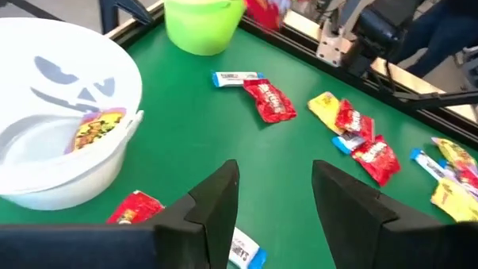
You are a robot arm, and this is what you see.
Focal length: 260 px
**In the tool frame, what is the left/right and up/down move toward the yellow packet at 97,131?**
It's 17.3 centimetres to the left and 3.7 centimetres down in the gripper's frame.

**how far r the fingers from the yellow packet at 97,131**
approx 23.0 centimetres

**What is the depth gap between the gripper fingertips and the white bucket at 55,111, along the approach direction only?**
About 17.4 centimetres along the axis.

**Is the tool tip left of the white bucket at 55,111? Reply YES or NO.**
NO

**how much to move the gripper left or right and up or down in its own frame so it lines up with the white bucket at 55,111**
Aligning the claw with the white bucket at 55,111 in the end effector's frame takes 23.3 centimetres to the left and 2.3 centimetres down.

